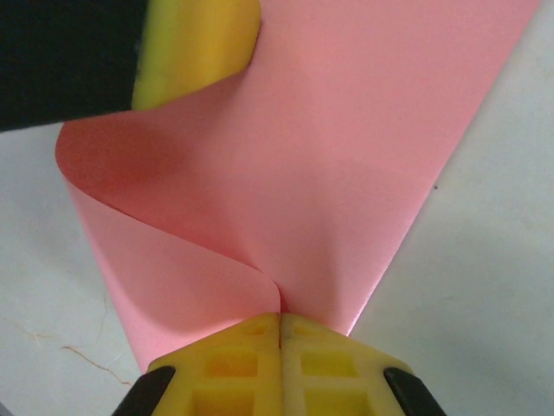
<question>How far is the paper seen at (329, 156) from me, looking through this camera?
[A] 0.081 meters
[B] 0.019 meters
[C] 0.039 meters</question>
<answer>A</answer>
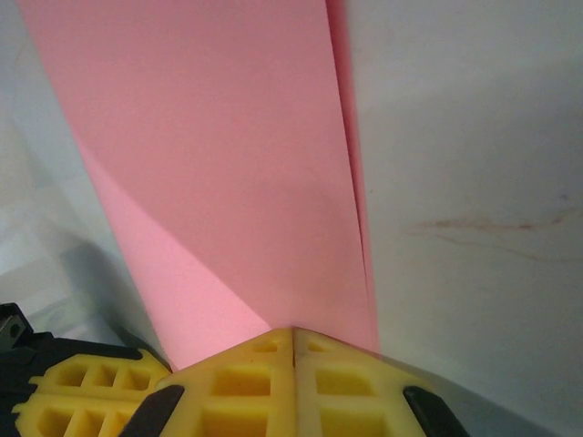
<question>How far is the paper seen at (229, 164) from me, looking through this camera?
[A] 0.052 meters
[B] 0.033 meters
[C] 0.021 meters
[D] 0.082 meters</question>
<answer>D</answer>
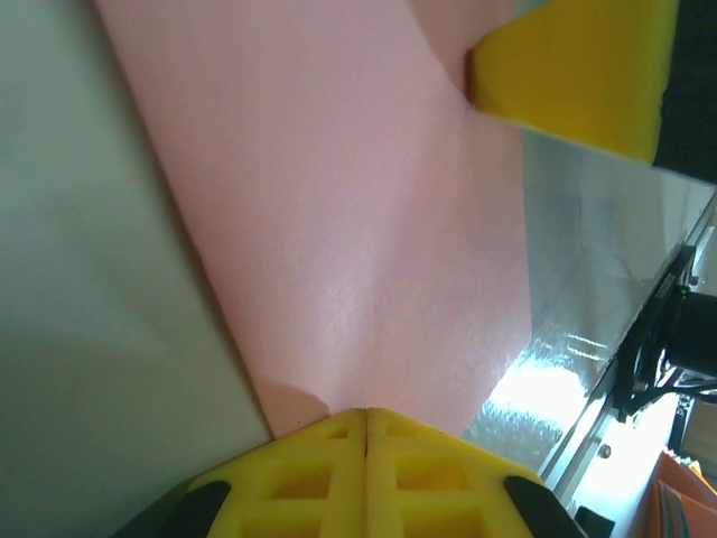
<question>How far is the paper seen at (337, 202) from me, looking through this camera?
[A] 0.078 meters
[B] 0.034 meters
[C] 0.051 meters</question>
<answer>A</answer>
